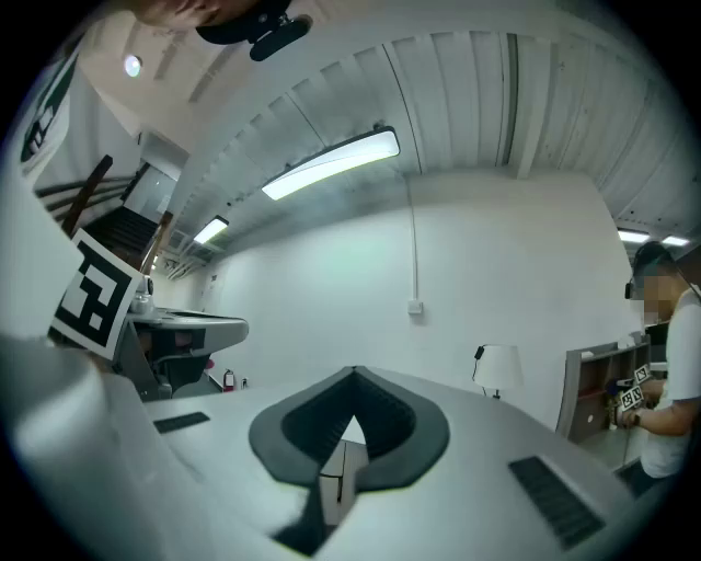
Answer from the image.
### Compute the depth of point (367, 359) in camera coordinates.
107.0 centimeters

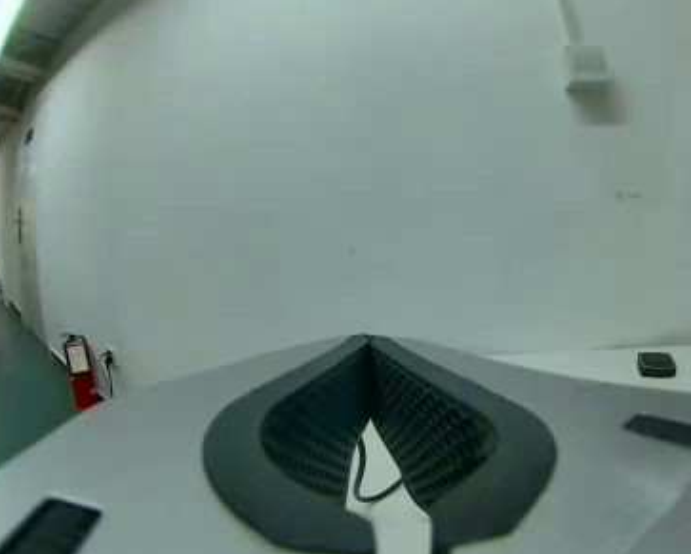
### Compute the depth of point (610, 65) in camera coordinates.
33.8 centimeters

